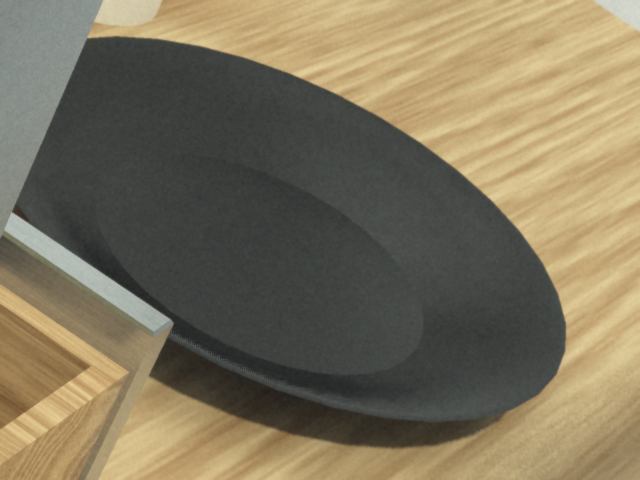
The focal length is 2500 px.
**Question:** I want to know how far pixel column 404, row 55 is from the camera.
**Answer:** 44in

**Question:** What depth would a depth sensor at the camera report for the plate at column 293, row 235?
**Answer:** 37in

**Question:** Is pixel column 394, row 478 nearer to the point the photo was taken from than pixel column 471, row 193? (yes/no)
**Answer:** yes

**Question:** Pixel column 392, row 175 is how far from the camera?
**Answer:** 39in

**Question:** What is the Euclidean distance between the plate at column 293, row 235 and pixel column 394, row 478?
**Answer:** 5in

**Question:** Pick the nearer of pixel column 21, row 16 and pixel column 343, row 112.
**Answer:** pixel column 21, row 16

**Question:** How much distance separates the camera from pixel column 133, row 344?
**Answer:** 27in

